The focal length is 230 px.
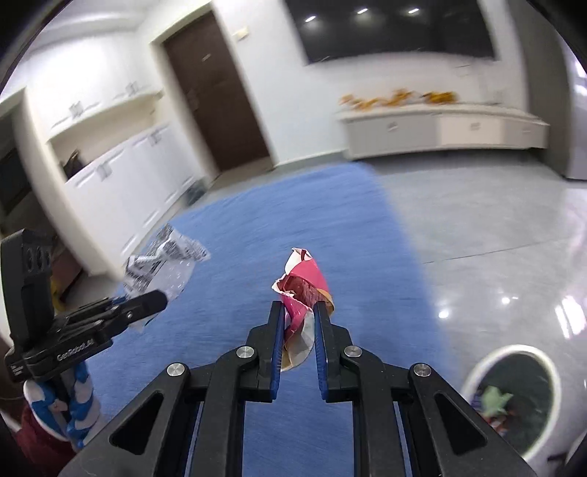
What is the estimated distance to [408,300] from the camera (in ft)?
0.63

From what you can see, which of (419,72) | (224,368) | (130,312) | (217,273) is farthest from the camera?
(419,72)

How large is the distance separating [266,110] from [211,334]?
1.72 meters

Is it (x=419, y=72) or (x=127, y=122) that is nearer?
(x=419, y=72)

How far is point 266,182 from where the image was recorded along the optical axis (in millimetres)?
1835

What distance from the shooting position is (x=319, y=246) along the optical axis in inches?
11.33

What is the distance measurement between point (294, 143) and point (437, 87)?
1.23 metres

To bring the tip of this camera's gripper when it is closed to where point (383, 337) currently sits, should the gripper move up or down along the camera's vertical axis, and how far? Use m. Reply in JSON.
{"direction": "down", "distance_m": 0.039}

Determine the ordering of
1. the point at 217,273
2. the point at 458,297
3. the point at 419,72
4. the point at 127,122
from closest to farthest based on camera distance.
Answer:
the point at 217,273 < the point at 458,297 < the point at 419,72 < the point at 127,122

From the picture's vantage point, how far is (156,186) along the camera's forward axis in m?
1.82

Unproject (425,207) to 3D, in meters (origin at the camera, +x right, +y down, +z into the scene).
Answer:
(0.639, -0.212, 0.995)

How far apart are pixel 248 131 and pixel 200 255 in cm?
245.6

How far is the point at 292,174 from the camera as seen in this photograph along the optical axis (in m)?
1.77

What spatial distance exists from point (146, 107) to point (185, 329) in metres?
2.82

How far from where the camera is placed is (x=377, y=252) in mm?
250

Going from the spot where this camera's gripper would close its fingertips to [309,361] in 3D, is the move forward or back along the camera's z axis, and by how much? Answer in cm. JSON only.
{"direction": "forward", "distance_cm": 5.1}

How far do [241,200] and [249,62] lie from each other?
59.23 inches

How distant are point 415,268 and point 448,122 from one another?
147.7cm

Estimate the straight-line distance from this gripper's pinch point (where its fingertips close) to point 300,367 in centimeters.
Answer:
8.1

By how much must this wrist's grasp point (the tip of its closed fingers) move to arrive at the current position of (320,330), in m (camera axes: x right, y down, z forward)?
(0.009, -0.001, -0.033)

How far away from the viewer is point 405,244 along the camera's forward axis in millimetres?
243

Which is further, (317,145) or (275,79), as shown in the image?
(317,145)

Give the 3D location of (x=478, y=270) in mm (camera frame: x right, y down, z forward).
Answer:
(669, 77, 642)

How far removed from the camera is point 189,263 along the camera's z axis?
0.524ft

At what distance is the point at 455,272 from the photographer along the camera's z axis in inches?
26.77

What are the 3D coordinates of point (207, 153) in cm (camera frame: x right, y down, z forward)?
(-108.8, -115.9, 240.1)

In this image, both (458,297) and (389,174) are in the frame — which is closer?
(458,297)
